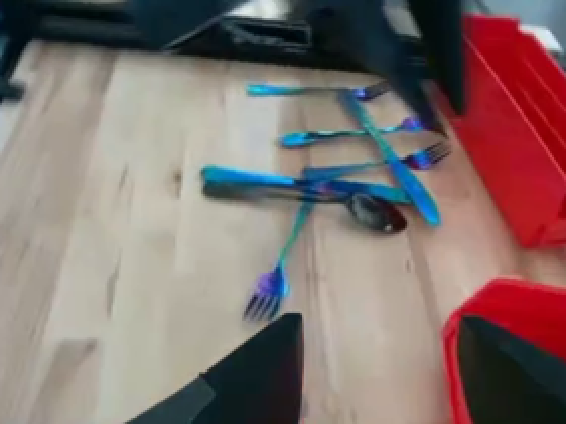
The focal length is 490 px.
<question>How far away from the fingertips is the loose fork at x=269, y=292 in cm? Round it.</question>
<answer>32 centimetres, roughly.</answer>
